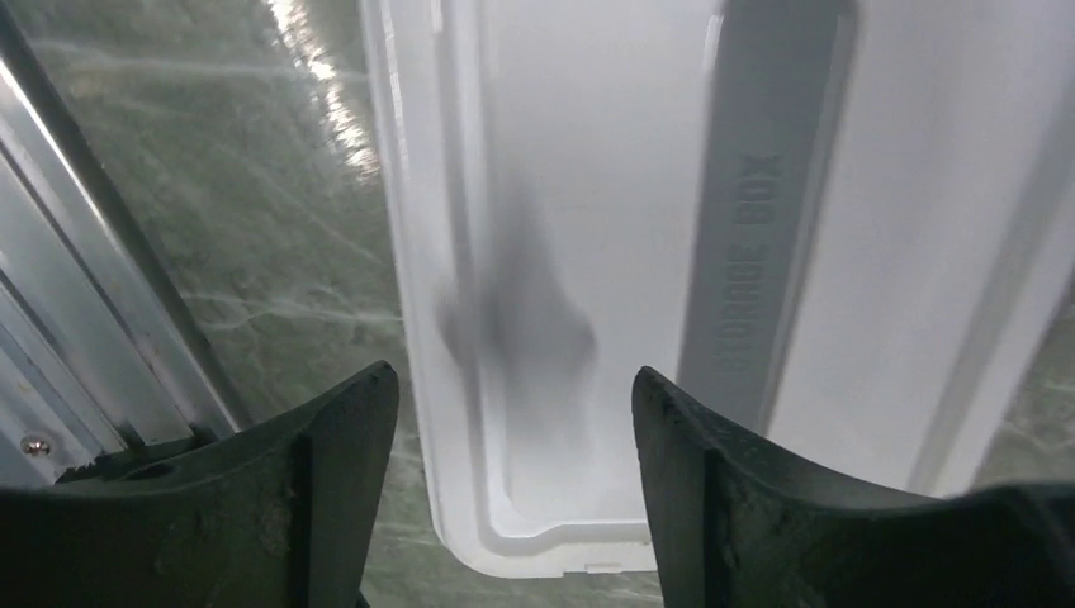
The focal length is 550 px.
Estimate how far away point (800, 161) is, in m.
0.17
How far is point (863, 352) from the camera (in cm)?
19.9
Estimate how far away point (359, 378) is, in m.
0.12
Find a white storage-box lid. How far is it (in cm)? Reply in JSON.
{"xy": [609, 190], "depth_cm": 16.7}
